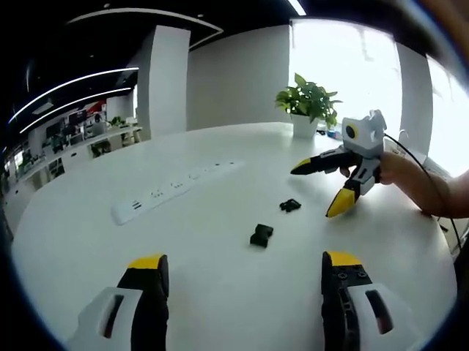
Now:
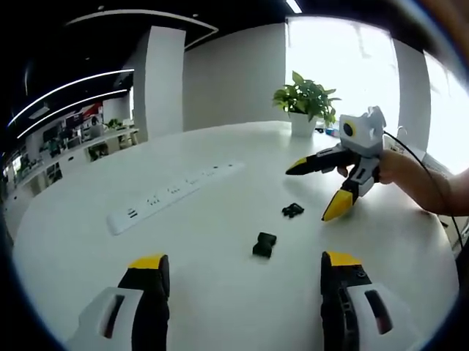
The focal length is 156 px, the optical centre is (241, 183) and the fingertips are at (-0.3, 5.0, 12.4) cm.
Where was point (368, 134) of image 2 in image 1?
[370, 136]
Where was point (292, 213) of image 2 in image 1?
[289, 208]
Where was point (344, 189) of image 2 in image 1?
[346, 188]
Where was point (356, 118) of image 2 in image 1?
[358, 121]
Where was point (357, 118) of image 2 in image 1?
[359, 121]
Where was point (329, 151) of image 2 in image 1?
[332, 152]
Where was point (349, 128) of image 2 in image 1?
[352, 130]
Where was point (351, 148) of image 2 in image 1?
[353, 149]
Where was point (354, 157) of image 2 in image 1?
[356, 158]
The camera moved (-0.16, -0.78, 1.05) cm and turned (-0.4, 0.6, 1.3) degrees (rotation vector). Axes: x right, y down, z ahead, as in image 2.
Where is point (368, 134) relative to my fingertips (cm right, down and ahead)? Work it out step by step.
Match in image 1: (370, 136)
Lens distortion: too large to triangulate
Estimated depth ~ 16.1 cm
Right of the camera ~ 18.6 cm
Down from the camera ~ -7.2 cm
Offset = (right, down, depth) - fingertips = (18.6, -7.2, 16.1) - (-0.3, 5.0, 12.4) = (18.9, -12.2, 3.7) cm
Would closing now pinch that exact spot? no
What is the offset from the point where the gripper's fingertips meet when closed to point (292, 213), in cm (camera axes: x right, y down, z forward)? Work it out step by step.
Match in image 1: (289, 208)
Lens distortion: small
With the camera's turn undone = (289, 208) rotated by (0.4, -0.6, -1.3) degrees = (288, 206)
Disparity in y = 206 - 213 = -7 px, too small to triangulate
Estimated depth ~ 19.9 cm
Right of the camera ~ 6.8 cm
Down from the camera ~ 4.1 cm
Offset = (right, down, depth) - fingertips = (6.8, 4.1, 19.9) - (-0.3, 5.0, 12.4) = (7.1, -0.9, 7.5) cm
Would closing now pinch that exact spot? no
